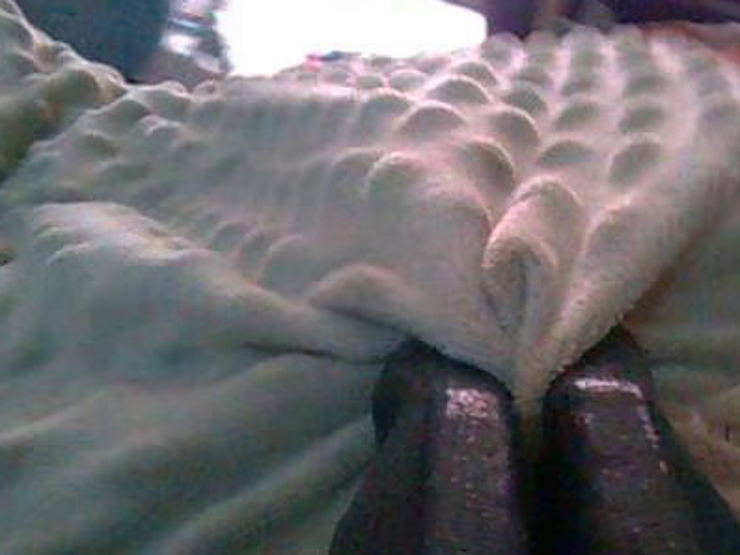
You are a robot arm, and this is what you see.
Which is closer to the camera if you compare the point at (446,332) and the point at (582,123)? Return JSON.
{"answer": "point at (446,332)"}
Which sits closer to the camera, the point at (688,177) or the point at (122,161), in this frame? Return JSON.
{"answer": "point at (688,177)"}
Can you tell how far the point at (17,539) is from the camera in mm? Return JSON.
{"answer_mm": 90}
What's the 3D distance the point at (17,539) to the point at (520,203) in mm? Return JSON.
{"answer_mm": 74}
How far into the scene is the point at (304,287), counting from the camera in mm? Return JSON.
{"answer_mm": 110}
